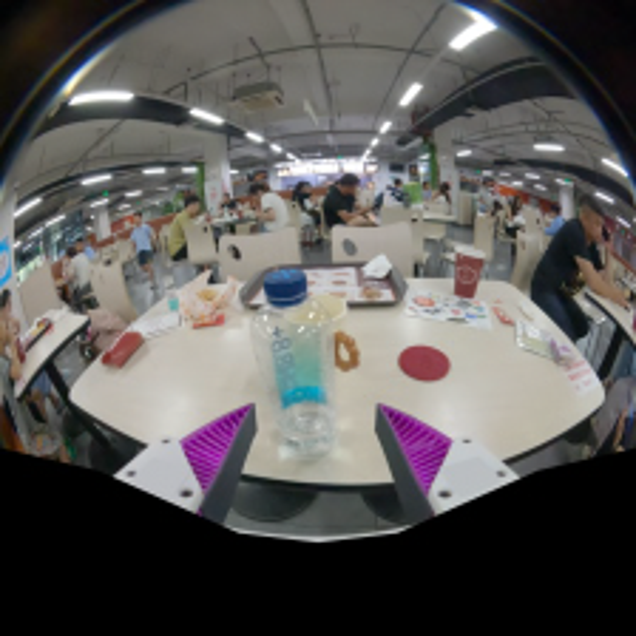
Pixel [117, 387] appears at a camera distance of 0.3 meters.
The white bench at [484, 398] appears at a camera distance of 0.3 meters.
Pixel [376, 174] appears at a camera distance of 6.8 meters.
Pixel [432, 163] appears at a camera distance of 5.0 meters.
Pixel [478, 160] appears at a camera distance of 5.0 meters.
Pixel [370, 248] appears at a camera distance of 0.9 meters.
